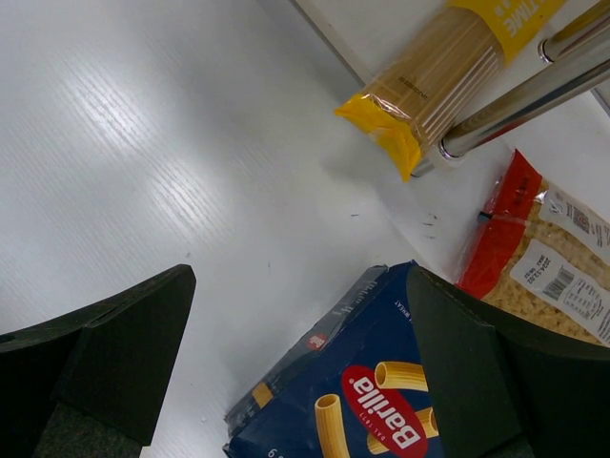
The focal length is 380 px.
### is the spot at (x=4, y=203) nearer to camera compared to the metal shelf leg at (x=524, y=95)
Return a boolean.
false

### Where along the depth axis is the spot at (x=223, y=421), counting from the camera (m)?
0.318 m

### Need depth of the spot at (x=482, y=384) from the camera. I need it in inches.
3.3 in

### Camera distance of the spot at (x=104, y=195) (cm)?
31.8 cm

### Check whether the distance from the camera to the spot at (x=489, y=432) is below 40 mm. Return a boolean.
false

